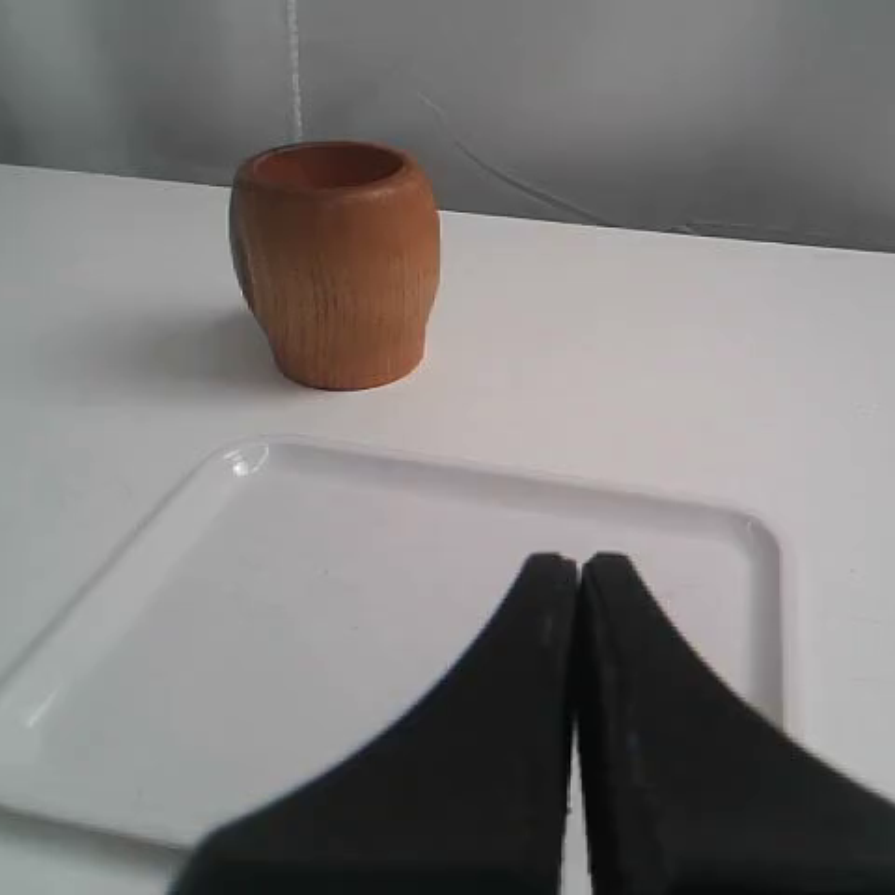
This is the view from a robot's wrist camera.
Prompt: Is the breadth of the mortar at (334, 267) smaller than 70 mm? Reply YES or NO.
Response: NO

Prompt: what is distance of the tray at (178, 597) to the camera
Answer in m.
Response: Close to 0.363 m.

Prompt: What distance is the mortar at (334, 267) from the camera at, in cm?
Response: 43.8 cm.

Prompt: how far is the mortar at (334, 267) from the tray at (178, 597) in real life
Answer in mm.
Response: Roughly 166 mm in a straight line.

